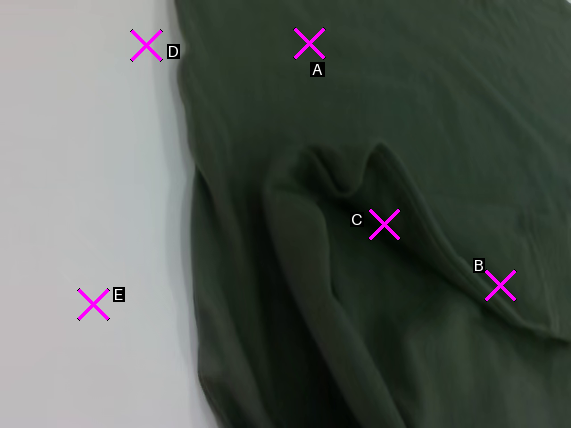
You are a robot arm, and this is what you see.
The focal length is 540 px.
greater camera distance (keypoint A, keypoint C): keypoint A
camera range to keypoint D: 24.5 centimeters
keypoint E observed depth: 18.3 centimeters
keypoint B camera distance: 28.8 centimeters
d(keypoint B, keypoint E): 20.7 centimeters
